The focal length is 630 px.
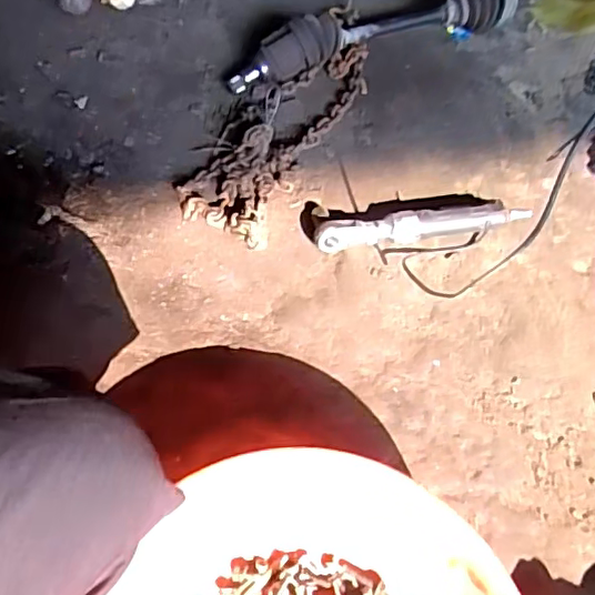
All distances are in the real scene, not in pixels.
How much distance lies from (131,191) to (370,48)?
0.446 m

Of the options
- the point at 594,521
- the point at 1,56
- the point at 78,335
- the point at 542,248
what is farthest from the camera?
the point at 1,56

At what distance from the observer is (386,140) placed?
948 mm

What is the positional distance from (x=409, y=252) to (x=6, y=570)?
0.594 m

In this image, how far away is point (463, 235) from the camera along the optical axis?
0.826 metres

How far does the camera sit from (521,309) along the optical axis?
2.593ft

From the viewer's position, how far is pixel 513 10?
3.492 ft

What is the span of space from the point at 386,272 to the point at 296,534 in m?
0.344

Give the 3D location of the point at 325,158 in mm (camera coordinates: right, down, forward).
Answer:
(41, -202, 911)

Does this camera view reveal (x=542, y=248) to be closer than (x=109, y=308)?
No

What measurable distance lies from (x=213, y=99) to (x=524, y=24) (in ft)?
1.829

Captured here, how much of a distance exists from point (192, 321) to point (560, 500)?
455mm

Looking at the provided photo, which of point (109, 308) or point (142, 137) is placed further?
point (142, 137)

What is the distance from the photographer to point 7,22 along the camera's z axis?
1067mm

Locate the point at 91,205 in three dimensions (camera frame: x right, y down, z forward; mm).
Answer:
(-281, -125, 860)

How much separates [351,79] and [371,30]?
9.1cm

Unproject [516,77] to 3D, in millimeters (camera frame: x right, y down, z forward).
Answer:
(357, -359, 1026)

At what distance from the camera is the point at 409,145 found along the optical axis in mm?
943

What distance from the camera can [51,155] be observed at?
3.028 feet

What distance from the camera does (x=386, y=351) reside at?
750 millimetres

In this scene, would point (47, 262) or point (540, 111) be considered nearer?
point (47, 262)

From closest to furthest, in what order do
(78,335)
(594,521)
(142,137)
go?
(594,521), (78,335), (142,137)

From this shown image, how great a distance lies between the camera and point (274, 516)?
595mm
